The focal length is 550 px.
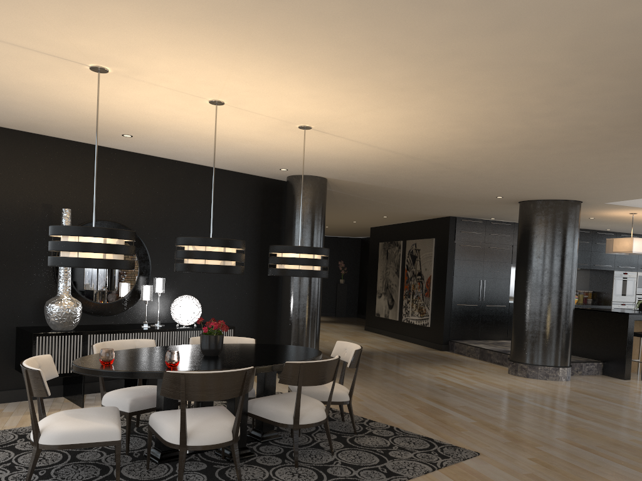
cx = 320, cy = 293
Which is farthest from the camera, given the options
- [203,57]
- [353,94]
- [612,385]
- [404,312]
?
[404,312]

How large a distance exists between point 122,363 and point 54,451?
1033mm

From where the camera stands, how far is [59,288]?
18.0 ft

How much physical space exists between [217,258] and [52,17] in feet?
5.85

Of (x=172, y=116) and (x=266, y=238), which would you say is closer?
(x=172, y=116)

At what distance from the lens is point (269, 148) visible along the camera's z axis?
5.78 meters

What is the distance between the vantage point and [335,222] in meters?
13.6

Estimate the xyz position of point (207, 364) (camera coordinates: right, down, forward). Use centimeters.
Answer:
(-81, 51, 395)

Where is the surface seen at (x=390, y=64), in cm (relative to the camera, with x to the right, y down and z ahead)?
(42, -138, 334)

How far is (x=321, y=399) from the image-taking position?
4.86m

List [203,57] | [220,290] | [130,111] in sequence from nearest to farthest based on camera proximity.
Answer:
1. [203,57]
2. [130,111]
3. [220,290]

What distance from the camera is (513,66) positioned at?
327cm

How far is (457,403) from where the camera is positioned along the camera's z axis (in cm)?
653

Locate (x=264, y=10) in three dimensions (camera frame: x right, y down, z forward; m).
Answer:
(-0.28, -1.39, 2.72)

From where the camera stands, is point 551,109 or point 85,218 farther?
point 85,218

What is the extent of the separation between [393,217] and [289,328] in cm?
532

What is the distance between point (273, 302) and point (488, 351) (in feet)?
14.7

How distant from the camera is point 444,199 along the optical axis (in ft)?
29.1

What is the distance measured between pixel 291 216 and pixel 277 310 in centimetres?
138

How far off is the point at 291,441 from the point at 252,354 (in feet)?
2.77

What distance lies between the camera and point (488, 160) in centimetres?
586

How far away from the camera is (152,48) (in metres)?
3.27
